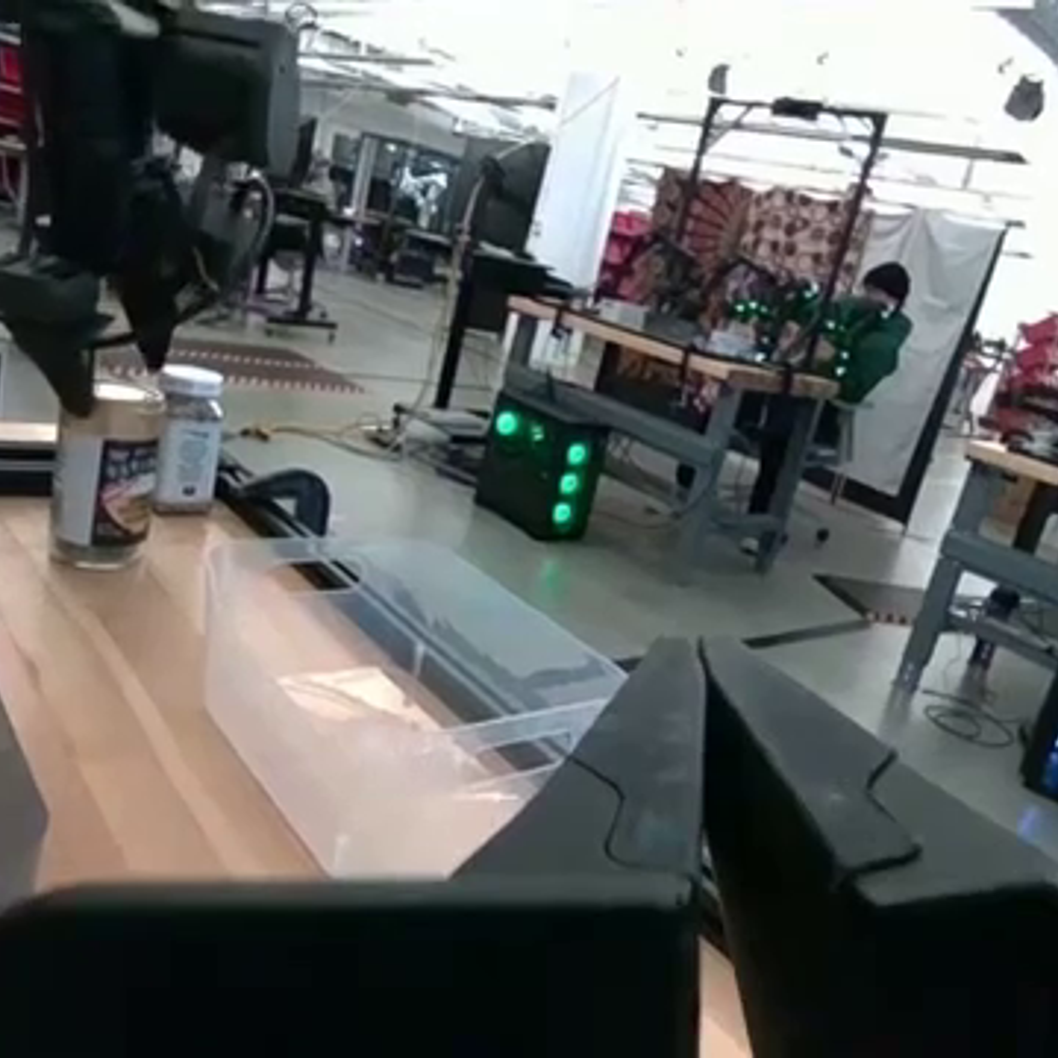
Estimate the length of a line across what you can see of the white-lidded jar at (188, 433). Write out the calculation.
Actual size ≈ 11.1 cm
Edge pixels: (185, 514), (192, 370)
Apparent size = √((192 - 185)² + (514 - 370)²) = 144 px
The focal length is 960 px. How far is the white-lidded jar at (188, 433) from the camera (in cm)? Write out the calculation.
Distance from the camera = focal length · actual size / apparent size = 960 · 11.1 / 144 = 74.0 cm
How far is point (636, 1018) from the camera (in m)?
0.036
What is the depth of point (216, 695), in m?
0.490
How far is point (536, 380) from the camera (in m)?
3.925
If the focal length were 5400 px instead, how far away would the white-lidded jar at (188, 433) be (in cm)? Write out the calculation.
Distance from the camera = focal length · actual size / apparent size = 5400 · 11.1 / 144 = 416.2 cm
